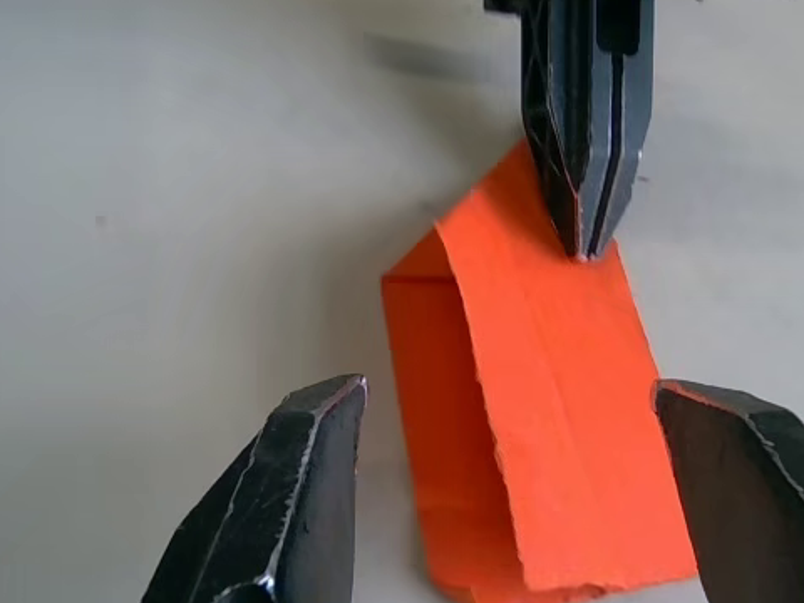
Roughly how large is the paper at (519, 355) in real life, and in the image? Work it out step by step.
Real span ≈ 10.5 cm
Endpoints: (485, 180), (569, 602)
Span in the image = √((569 - 485)² + (602 - 180)²) = 430 px
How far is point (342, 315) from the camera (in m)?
0.155
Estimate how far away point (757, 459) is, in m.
0.073
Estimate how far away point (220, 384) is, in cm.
13.8
